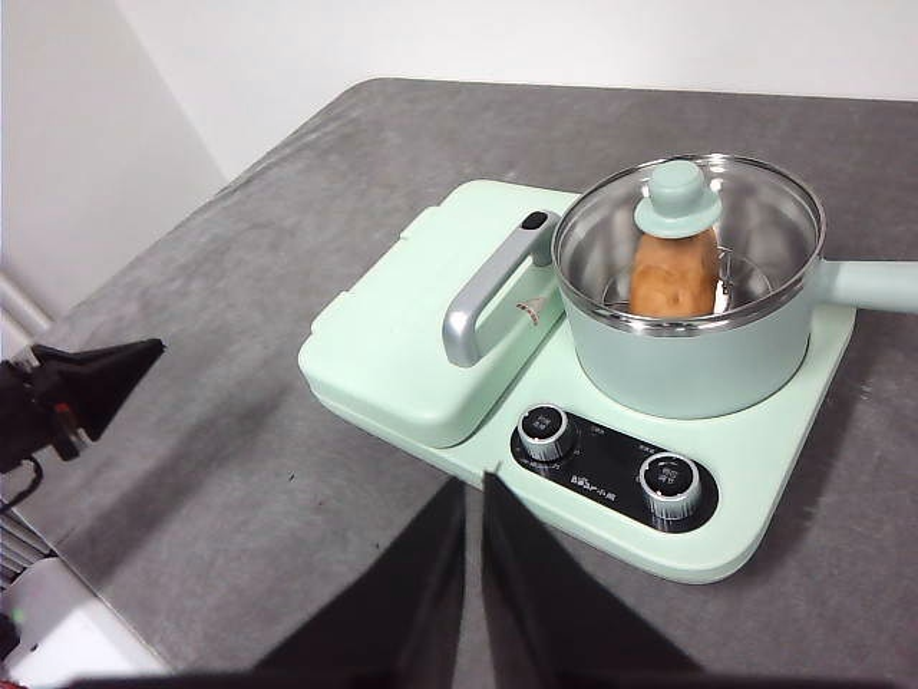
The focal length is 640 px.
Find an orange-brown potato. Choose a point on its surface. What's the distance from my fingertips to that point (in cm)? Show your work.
Where the fingertips would meet: pixel (475, 497), depth ≈ 12.3 cm
Orange-brown potato: pixel (674, 273), depth ≈ 38.4 cm
Ahead = object depth - fingertip depth = 38.4 - 12.3 = 26.1 cm
Right of the fingertips ≈ 12.0 cm
Down from the fingertips ≈ -7.1 cm
Total distance = sqrt(ahead^2 + right^2 + down^2) = sqrt(26.1^2 + 12.0^2 + (-7.1)^2) = 29.6 cm
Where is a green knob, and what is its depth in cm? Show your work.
Pixel: (680, 208)
Edges: (666, 237), (698, 168)
Span in pixels = sqrt((698 - 666)^2 + (237 - 168)^2) = 76 px
Real span ≈ 4.1 cm
Distance = focal length * real span / span in pixels = 640 * 4.1 / 76 = 34.5 cm
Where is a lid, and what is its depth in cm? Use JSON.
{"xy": [375, 362], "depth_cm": 47.9}
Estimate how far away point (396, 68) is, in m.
1.046
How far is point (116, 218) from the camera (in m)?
1.518
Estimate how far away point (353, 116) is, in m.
1.002
